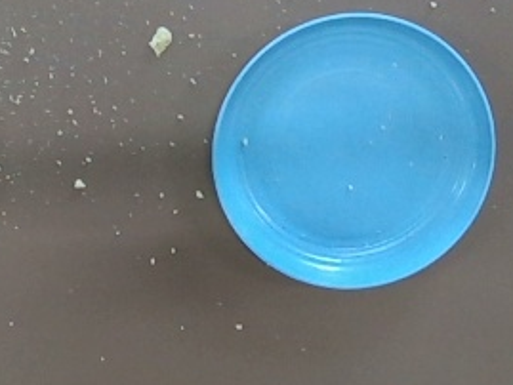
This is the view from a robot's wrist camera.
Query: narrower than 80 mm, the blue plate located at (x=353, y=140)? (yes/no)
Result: No.
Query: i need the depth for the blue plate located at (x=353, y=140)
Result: About 53.1 cm from the camera.
